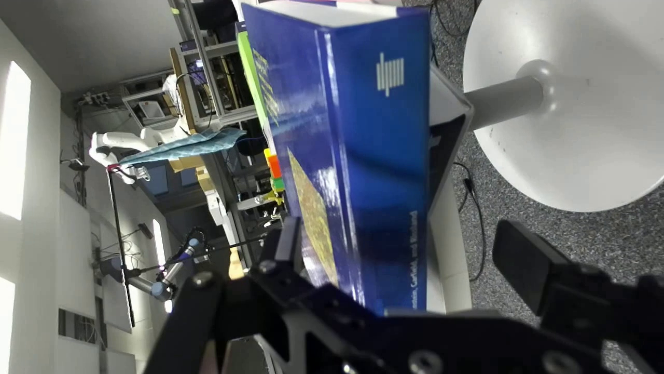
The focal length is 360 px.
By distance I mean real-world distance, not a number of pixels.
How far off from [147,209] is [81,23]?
245.5 centimetres

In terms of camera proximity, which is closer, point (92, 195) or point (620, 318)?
point (620, 318)

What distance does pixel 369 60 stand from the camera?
0.352 ft

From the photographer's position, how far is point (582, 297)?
0.098 metres

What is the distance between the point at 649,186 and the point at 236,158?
4414 millimetres

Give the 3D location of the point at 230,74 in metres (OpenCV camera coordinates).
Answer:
(-0.954, -1.102, 3.499)

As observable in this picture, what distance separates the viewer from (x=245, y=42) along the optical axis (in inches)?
30.83

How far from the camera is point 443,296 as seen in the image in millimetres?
284

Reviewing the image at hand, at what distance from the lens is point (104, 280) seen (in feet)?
12.214

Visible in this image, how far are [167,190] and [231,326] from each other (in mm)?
5801

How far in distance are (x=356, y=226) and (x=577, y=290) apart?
0.072 metres

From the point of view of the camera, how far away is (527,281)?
130 mm

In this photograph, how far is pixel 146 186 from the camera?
5225mm

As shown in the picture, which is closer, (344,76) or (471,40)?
(344,76)

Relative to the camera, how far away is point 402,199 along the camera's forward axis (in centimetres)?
13.8

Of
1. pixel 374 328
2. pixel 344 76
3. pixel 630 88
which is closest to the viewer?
pixel 374 328

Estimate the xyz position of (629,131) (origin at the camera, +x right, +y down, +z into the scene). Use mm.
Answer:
(637, -115, 748)

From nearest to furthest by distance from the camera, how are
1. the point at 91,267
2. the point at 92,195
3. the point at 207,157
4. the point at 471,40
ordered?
1. the point at 471,40
2. the point at 207,157
3. the point at 91,267
4. the point at 92,195

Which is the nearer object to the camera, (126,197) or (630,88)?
(630,88)

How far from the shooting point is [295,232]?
139 millimetres

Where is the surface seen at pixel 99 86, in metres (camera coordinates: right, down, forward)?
(-2.722, -1.198, 4.260)

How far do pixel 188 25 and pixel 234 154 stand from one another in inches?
63.10

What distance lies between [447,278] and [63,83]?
5.045 m
